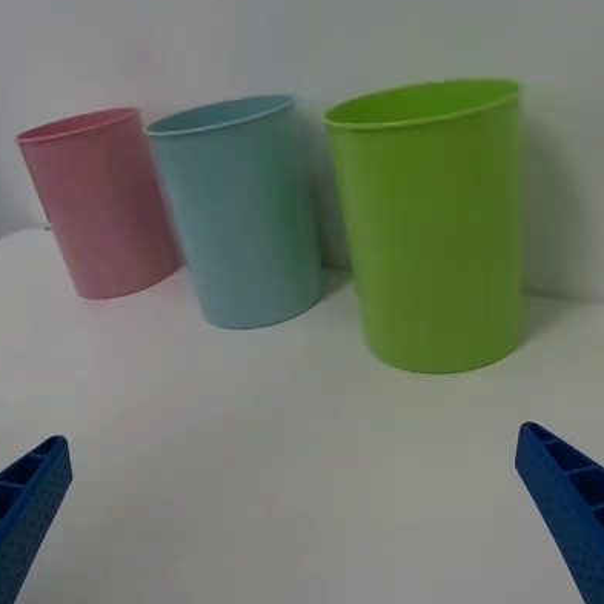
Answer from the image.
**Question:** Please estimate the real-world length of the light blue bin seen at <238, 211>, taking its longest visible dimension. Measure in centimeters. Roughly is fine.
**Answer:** 27 centimeters

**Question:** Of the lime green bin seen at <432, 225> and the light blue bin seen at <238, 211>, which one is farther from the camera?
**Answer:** The light blue bin

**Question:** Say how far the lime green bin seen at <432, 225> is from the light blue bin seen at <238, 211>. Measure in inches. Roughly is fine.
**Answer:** 8 inches

